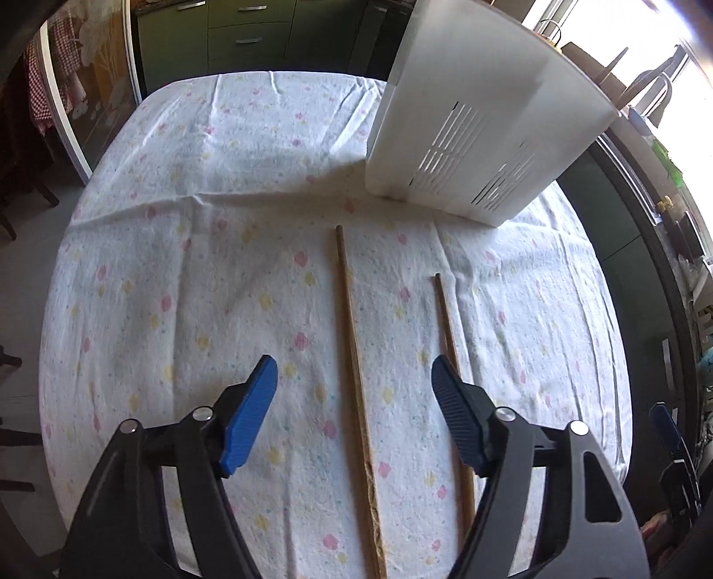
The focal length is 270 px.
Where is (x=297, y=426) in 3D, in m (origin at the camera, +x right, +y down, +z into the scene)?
(-0.029, 0.069, 0.127)

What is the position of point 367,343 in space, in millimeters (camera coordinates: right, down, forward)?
(7, 29, 153)

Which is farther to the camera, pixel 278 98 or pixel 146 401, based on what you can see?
pixel 278 98

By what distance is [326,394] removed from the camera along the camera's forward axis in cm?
13.7

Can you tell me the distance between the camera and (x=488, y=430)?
0.230ft

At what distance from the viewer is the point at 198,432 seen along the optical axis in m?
0.06

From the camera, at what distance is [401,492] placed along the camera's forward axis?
122 mm

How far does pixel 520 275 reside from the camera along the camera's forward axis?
0.21m

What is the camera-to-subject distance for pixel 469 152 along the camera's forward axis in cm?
15.0

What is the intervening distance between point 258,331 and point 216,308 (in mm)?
28

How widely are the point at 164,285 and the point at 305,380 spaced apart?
0.331 feet

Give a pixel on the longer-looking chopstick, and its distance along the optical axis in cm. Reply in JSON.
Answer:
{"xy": [352, 356], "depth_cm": 14.8}

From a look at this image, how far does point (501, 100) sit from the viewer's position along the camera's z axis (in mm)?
108

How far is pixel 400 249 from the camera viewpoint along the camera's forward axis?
0.18m

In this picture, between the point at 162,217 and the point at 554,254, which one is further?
the point at 554,254

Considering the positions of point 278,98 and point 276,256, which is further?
point 278,98

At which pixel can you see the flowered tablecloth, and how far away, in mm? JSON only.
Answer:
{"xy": [187, 276], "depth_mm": 142}

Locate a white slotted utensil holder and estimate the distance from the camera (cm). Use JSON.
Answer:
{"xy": [468, 133], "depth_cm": 13.6}

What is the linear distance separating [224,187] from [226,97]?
0.15m

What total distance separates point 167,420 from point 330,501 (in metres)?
0.10
